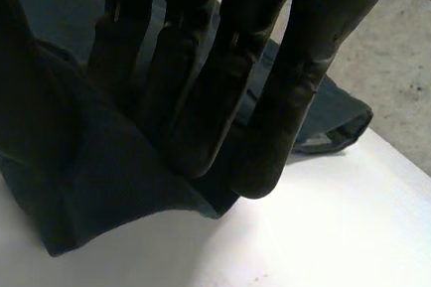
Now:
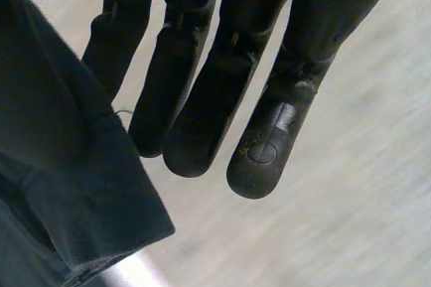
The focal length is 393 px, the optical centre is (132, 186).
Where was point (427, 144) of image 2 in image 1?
out of view
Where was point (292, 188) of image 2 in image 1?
out of view
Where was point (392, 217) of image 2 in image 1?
out of view
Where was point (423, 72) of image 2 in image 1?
out of view
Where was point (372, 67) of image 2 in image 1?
out of view
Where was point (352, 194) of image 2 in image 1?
out of view
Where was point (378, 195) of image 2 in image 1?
out of view
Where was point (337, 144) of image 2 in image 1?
out of view
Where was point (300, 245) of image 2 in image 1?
out of view
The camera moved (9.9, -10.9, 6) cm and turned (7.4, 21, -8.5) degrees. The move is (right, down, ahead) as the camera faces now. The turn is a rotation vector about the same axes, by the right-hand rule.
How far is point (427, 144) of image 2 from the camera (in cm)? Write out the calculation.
In image 1: out of view, so can't triangulate
Depth ≈ 49.3 cm
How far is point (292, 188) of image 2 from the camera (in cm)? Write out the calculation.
In image 1: out of view, so can't triangulate
Depth ≈ 55.0 cm
